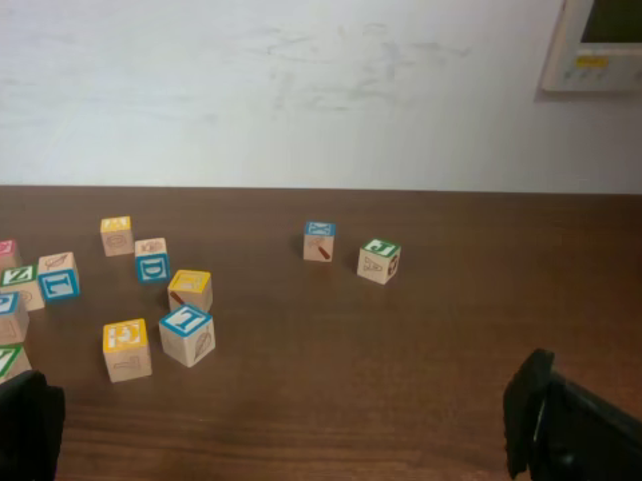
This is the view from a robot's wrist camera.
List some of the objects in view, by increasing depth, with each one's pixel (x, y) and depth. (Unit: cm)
- wooden alphabet block: [126, 352]; 31.1 cm
- wooden alphabet block: [187, 336]; 32.0 cm
- wooden alphabet block: [187, 286]; 37.3 cm
- wooden alphabet block: [151, 259]; 42.2 cm
- wooden alphabet block: [379, 259]; 42.3 cm
- wooden alphabet block: [318, 238]; 45.9 cm
- wooden alphabet block: [117, 235]; 46.8 cm

